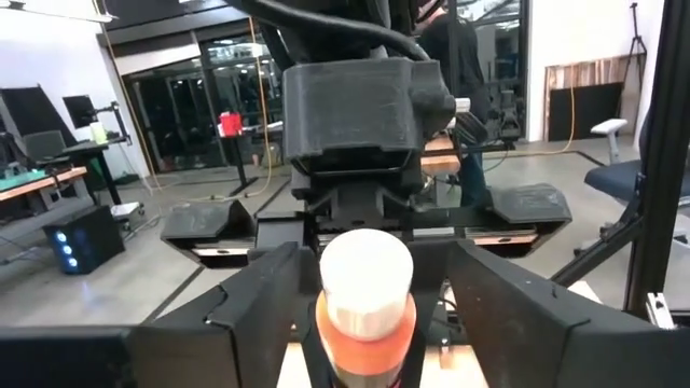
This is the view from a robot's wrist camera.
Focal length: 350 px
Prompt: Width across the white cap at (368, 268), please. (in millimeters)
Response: 23

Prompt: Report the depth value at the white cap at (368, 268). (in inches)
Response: 3.8

